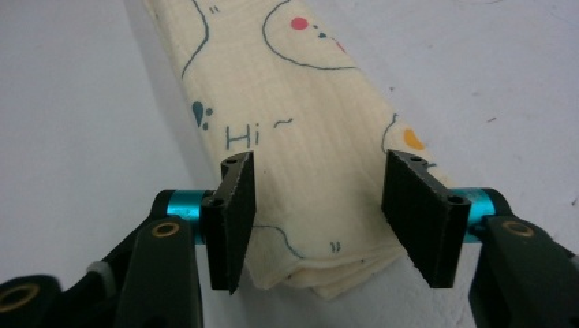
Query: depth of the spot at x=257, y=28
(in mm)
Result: 151 mm
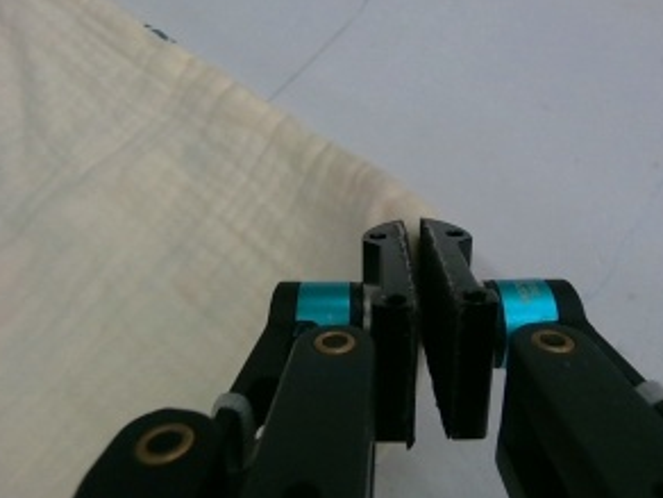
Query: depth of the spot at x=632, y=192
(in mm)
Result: 143 mm
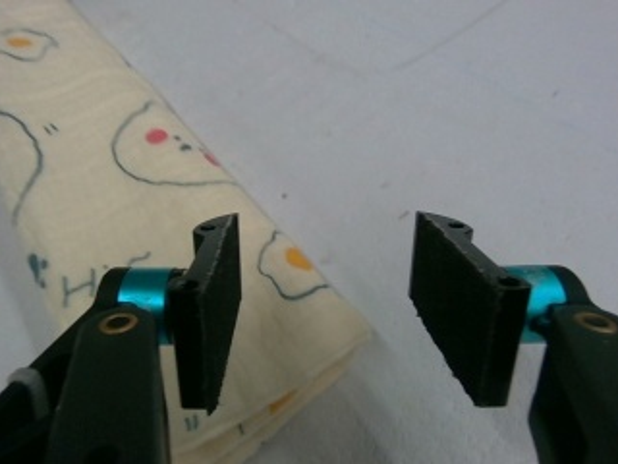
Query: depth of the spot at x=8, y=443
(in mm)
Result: 51 mm
